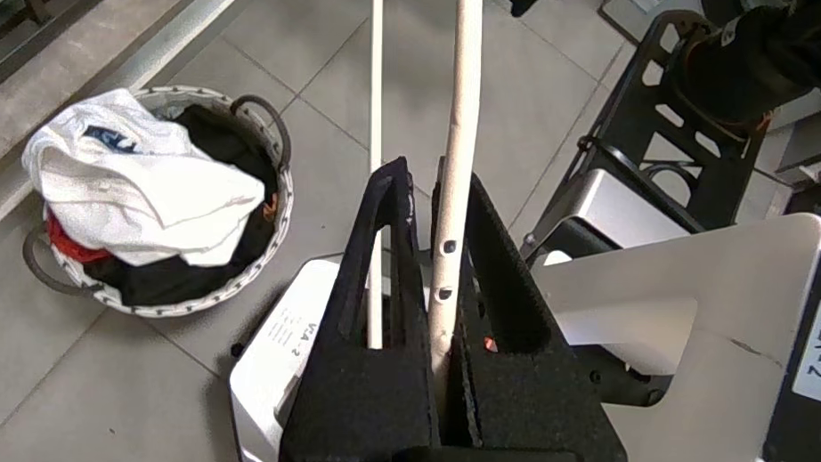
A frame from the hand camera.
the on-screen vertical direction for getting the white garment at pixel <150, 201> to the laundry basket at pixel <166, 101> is up
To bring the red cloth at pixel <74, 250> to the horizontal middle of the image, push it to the right.
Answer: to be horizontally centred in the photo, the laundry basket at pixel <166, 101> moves right.
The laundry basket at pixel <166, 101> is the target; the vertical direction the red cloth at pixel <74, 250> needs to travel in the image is up.
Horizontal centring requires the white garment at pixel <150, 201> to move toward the right.
